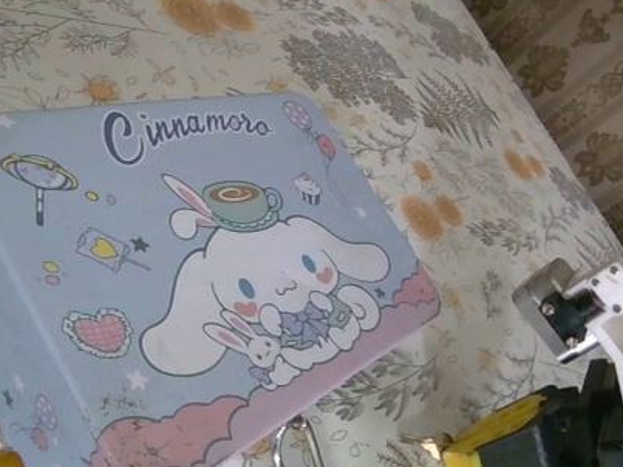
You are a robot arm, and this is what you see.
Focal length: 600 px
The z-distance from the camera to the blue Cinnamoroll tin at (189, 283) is 20 centimetres.
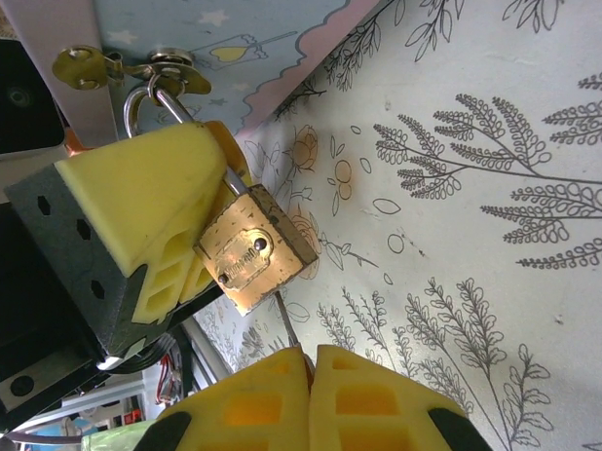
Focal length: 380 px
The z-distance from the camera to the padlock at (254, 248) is 10 centimetres.
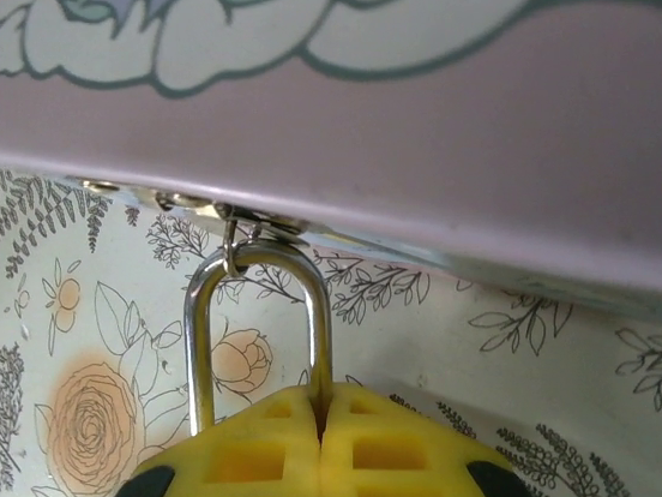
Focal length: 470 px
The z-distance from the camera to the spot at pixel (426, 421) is 8 centimetres.
